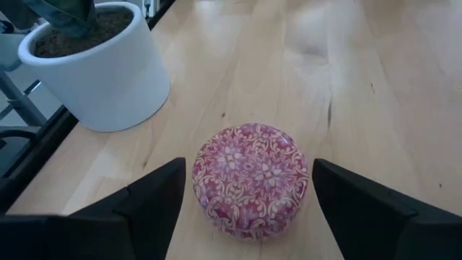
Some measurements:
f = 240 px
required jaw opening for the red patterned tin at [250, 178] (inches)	2.1
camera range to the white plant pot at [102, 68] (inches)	6.6
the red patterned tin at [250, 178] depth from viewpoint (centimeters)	10.8
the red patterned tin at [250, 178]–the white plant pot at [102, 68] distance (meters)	0.134
